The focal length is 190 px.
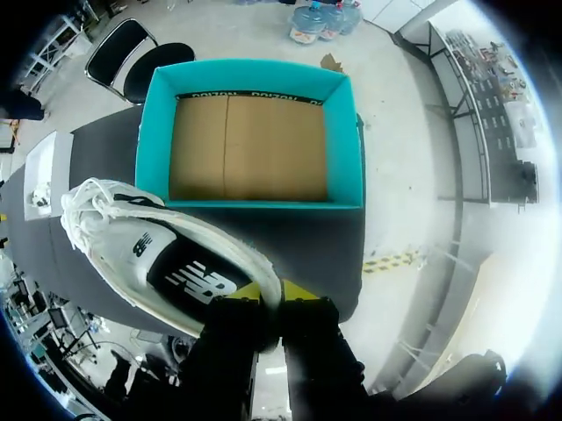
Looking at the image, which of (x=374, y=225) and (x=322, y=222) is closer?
(x=322, y=222)

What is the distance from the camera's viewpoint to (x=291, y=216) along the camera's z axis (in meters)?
0.455

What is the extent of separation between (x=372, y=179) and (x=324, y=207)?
1.274 metres

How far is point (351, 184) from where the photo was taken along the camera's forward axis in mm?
339

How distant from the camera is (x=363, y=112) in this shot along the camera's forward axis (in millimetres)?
1275

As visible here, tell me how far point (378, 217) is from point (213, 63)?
1.520m

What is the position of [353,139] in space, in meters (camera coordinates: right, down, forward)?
(0.152, -0.143, 0.316)

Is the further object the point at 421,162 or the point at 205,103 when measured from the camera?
the point at 421,162

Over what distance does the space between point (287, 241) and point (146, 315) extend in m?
0.506

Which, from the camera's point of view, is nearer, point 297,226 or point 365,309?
point 297,226

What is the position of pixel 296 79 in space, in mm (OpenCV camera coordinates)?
(47, -290, 326)

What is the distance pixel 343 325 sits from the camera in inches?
56.58

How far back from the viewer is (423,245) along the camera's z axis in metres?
1.510

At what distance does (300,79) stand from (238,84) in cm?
14.2

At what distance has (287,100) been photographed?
41.7 cm

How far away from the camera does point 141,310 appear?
1.338 feet

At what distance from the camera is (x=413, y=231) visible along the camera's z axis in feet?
4.789

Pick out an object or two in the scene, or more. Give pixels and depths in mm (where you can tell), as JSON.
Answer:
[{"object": "white shoe", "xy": [168, 255]}, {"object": "open teal shoebox", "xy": [250, 75], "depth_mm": 314}]
